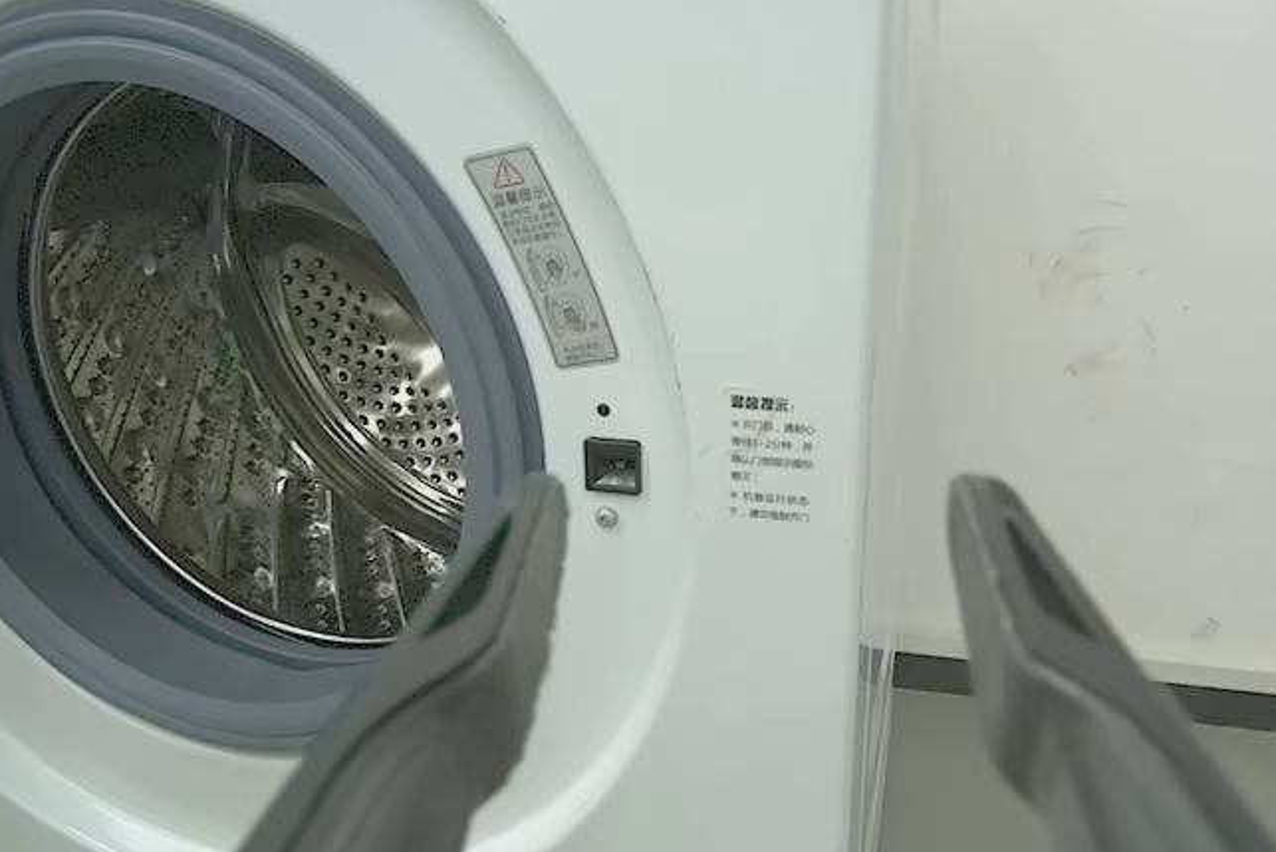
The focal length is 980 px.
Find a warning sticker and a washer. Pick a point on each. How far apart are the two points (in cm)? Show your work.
Warning sticker: at (512, 183), depth: about 34.8 cm
Washer: at (213, 157), depth: about 75.5 cm
Gap across the image: about 35.7 cm
Depth gap = 75.5 - 34.8 = 40.7 cm
Straight-line distance = sqrt(gap across the image^2 + depth gap^2) = sqrt(35.7^2 + 40.7^2) = 54.1 cm
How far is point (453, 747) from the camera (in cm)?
8.1
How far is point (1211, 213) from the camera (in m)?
0.840
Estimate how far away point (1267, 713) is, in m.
0.966
